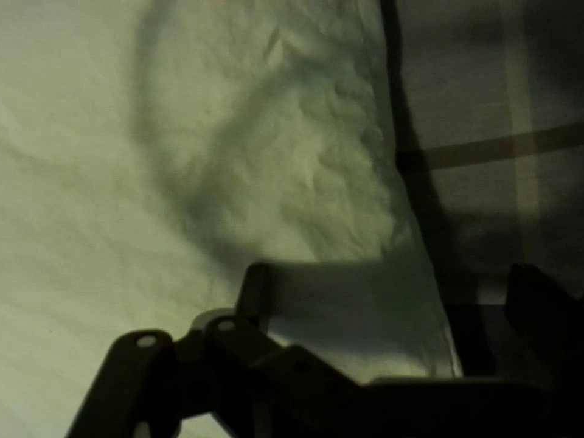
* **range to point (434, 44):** 16.0 centimeters.
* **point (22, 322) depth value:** 18.9 centimeters.
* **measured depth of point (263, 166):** 15.4 centimeters.
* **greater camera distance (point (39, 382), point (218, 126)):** Point (39, 382).
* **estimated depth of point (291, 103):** 14.8 centimeters.
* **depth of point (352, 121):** 14.6 centimeters.
